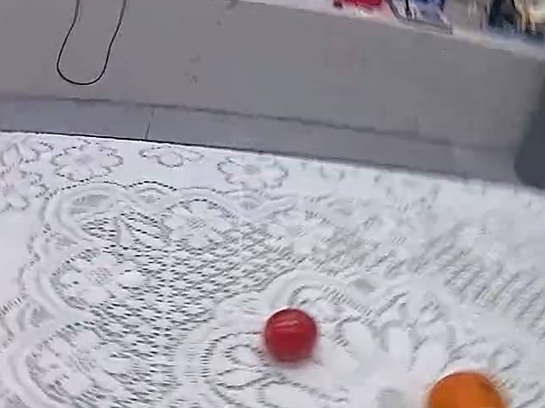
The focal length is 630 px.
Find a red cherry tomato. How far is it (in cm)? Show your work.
Pixel: (289, 333)
Edge pixels: (263, 335), (317, 335)
Size in pixels = 317 - 263 = 54 px
True size ≈ 3.1 cm
Distance from the camera = focal length · true size / size in pixels = 630 · 3.1 / 54 = 36.2 cm
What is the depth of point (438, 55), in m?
1.555
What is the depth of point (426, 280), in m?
0.463
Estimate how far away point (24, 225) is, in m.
0.407
